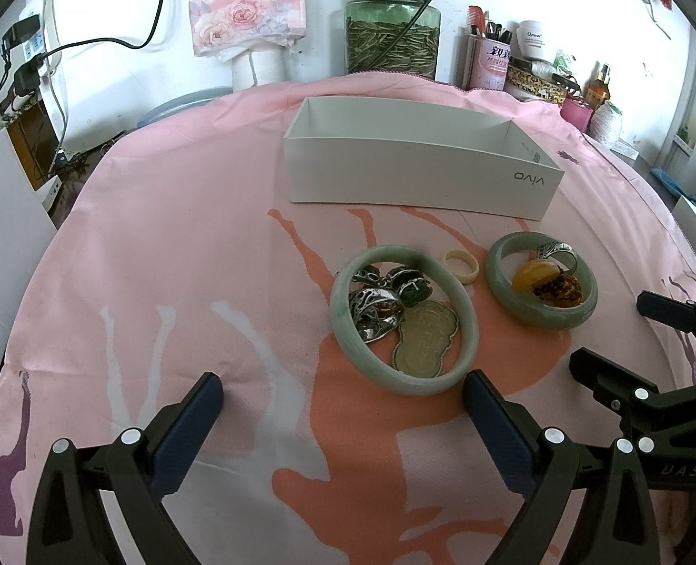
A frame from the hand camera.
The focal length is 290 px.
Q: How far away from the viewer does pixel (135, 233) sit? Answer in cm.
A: 17.0
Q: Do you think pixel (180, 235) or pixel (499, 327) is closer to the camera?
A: pixel (499, 327)
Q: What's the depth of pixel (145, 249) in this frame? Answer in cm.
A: 16.0
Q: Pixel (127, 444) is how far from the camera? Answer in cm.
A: 5.3
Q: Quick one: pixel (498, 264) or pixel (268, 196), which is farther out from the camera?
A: pixel (268, 196)
